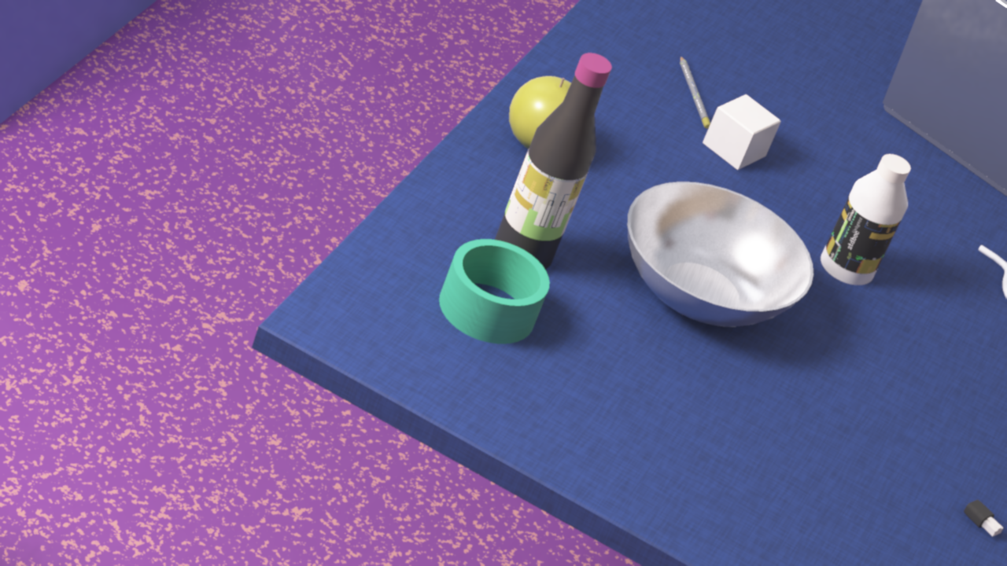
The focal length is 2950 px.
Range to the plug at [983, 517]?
Somewhere near 2.73 m.

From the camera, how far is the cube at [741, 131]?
About 3.05 m.

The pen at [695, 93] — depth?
3.14 m or so.

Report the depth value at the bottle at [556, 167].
2.75 m, roughly.

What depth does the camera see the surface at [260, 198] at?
3.84 m.

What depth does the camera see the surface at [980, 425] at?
About 2.85 m.

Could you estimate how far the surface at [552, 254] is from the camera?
Looks like 2.83 m.

